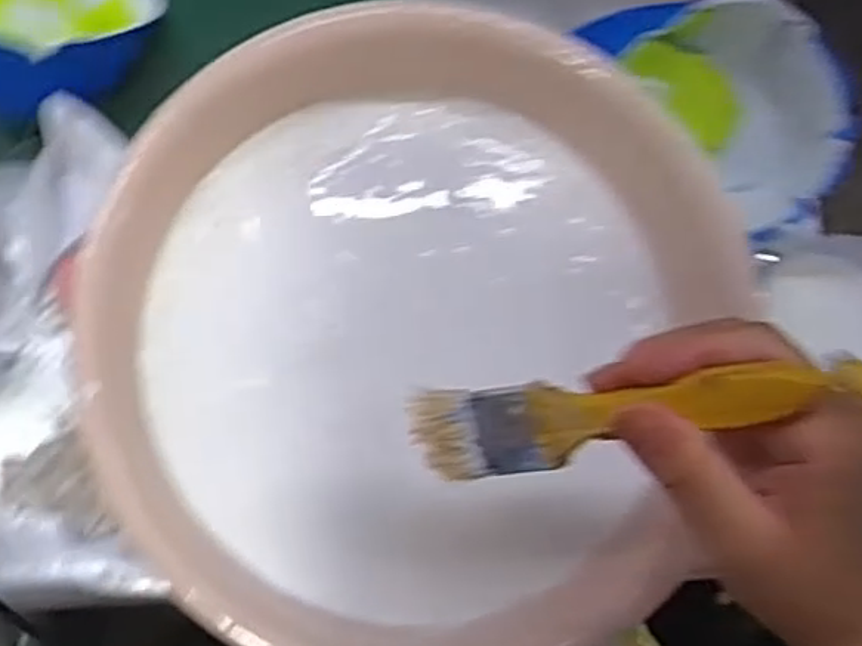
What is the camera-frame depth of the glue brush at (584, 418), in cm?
33.4
